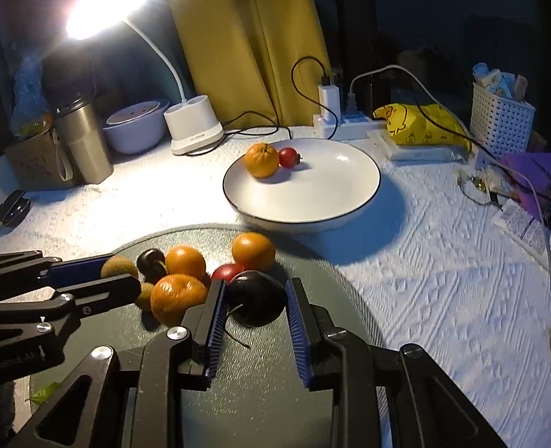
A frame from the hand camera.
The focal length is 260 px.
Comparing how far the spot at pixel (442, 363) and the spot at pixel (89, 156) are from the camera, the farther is the spot at pixel (89, 156).
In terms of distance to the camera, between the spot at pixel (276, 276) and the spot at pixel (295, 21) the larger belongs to the spot at pixel (295, 21).
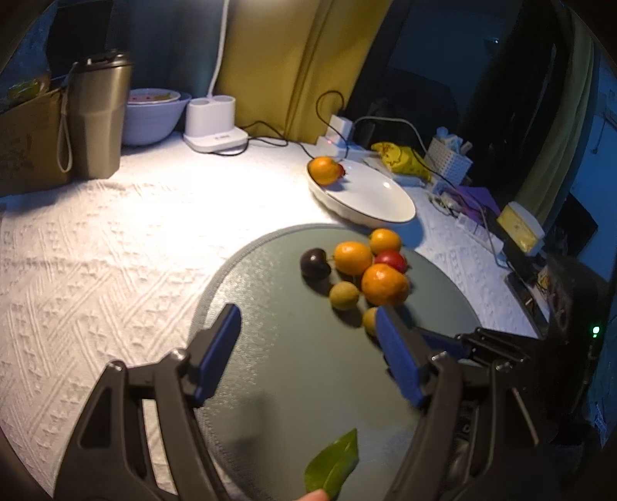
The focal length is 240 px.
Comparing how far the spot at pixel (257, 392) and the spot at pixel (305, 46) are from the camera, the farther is the spot at pixel (305, 46).
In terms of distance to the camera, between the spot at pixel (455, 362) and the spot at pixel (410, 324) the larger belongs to the spot at pixel (410, 324).
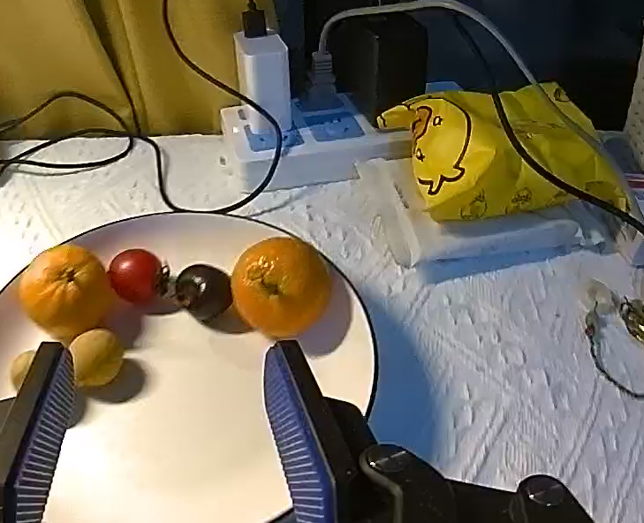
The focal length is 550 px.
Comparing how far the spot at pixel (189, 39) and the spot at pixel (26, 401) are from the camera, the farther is the spot at pixel (189, 39).
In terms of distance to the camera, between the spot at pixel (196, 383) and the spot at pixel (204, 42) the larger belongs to the spot at pixel (204, 42).
